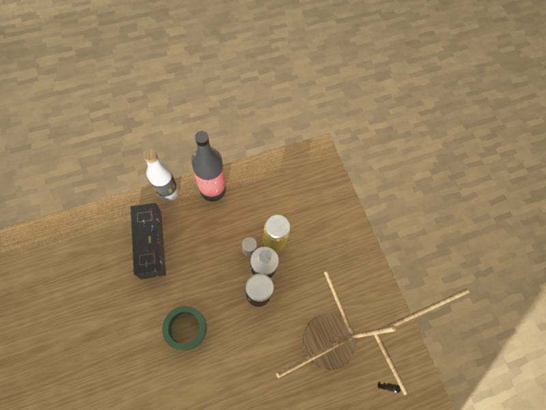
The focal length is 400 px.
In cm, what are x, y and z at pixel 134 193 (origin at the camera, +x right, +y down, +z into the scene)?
(-39.9, -3.2, 115.4)

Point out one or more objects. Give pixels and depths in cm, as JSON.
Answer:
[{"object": "bottle", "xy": [208, 169], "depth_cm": 97.5}, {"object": "can", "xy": [259, 290], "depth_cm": 95.7}, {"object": "jar", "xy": [276, 232], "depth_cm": 99.4}]

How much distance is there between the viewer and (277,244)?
1.039m

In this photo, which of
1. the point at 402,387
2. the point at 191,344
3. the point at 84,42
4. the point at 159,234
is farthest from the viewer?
the point at 84,42

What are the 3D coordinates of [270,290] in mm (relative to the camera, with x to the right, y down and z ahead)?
(-6, 203, 959)

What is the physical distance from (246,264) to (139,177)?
1074mm

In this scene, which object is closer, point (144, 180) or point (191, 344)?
point (191, 344)

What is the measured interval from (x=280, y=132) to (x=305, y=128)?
136 mm

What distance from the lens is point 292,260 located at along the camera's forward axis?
1.112 meters

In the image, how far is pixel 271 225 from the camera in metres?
1.000

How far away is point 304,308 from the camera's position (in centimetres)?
106.7

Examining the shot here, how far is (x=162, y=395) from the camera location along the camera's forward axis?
0.976m

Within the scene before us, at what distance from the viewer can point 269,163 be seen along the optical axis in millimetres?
1212

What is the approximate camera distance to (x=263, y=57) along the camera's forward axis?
7.395 feet

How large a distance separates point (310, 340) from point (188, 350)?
31.0cm

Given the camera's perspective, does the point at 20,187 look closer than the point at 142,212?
No

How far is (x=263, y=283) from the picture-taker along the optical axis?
37.93 inches

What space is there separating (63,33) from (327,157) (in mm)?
1853
